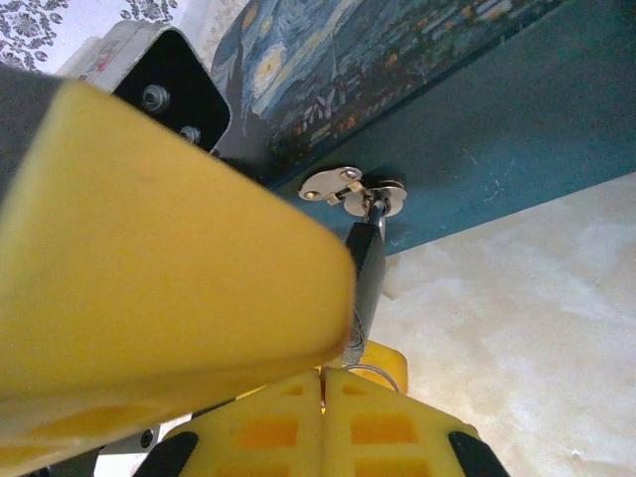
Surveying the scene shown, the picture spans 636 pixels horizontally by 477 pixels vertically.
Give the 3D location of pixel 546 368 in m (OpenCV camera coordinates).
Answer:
(0.069, 0.038, 0.117)

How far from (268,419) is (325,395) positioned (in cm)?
1.3

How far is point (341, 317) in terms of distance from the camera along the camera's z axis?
4.4 cm

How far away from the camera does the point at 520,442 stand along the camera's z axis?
116 millimetres

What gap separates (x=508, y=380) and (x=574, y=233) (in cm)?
5.1

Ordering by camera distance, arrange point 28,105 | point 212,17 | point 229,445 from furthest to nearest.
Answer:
point 212,17
point 229,445
point 28,105

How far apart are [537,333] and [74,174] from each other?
0.130 m

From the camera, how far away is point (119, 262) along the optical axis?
34mm

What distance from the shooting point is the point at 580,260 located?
0.387 feet

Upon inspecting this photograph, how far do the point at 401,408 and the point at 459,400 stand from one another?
75mm

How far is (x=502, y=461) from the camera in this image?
11.8cm

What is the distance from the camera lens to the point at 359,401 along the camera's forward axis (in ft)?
0.242

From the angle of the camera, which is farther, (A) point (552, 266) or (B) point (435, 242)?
(B) point (435, 242)

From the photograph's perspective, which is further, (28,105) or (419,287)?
(419,287)

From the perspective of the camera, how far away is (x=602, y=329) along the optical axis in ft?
0.357

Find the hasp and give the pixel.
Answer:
(350,189)

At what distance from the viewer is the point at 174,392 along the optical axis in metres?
0.035

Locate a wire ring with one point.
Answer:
[383, 375]

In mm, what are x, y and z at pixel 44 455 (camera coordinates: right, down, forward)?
(-29, 22, 40)
